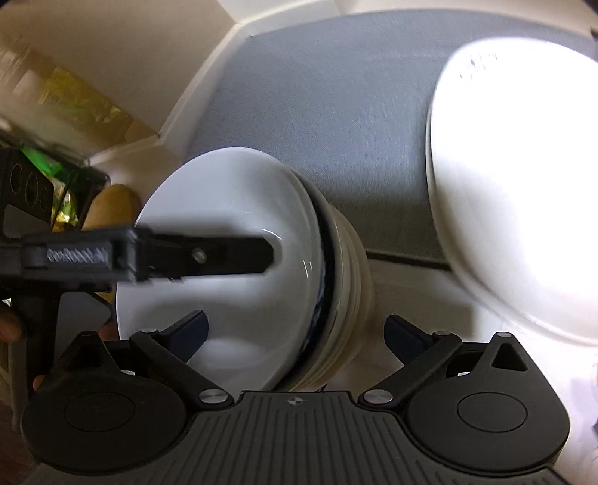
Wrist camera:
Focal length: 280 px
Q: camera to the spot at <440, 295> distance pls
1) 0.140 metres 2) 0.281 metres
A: 1
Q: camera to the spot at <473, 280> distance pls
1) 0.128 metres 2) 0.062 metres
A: 1
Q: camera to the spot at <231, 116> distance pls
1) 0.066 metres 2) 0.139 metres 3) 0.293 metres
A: 3
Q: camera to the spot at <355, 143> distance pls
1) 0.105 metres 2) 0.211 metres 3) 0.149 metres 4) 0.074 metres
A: 2
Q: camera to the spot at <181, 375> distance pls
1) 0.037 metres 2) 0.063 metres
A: 2
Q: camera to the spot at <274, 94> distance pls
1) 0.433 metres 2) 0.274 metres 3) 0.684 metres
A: 2
